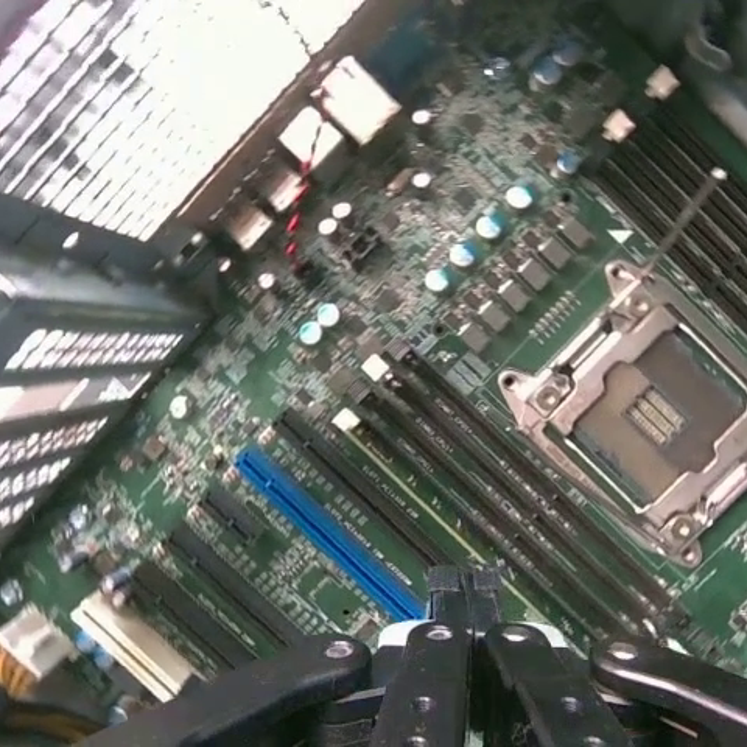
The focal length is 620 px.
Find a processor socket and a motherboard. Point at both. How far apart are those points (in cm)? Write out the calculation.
Processor socket: pixel (649, 411), depth ~ 22.6 cm
Motherboard: pixel (567, 354), depth ~ 22.0 cm
Offset across the image ~ 3.8 cm
Depth offset = 22.6 - 22.0 = 0.6 cm
Straight-line distance = sqrt(offset across the image**2 + depth offset**2) = sqrt(3.8**2 + 0.6**2) = 3.8 cm
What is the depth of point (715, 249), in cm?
21.8
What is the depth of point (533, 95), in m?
0.22
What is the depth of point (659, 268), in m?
0.22
